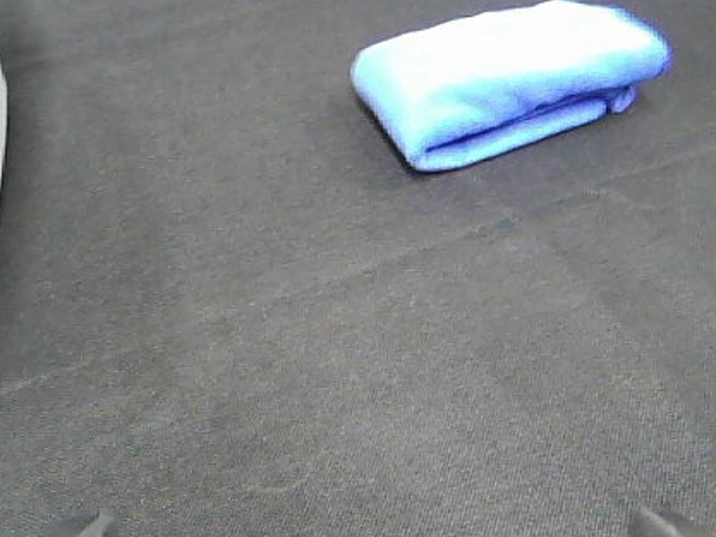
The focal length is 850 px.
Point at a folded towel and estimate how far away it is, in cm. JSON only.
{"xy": [512, 76], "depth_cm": 52.8}
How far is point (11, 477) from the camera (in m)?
0.407
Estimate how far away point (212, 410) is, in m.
0.429
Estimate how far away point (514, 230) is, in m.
0.511
